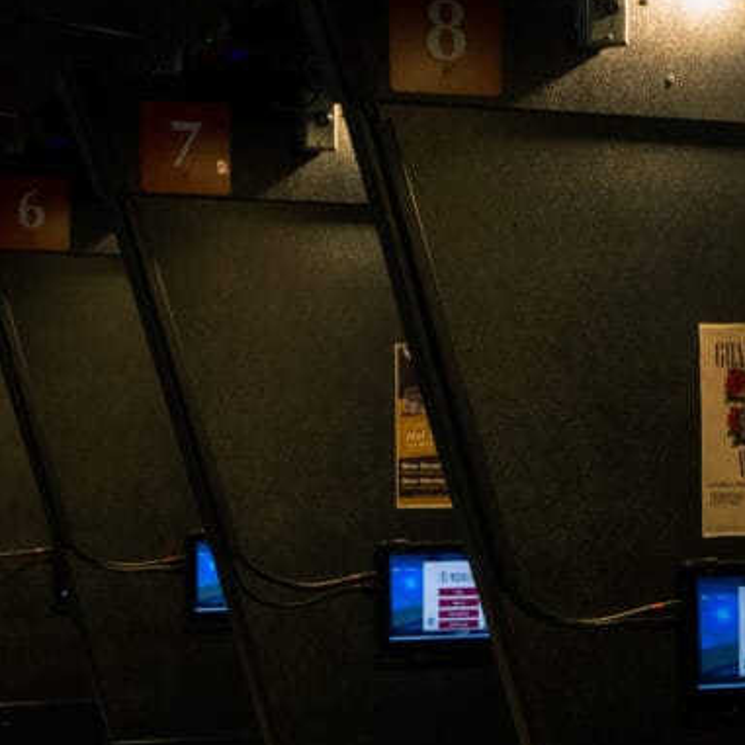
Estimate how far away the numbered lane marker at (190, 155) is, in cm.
444.5
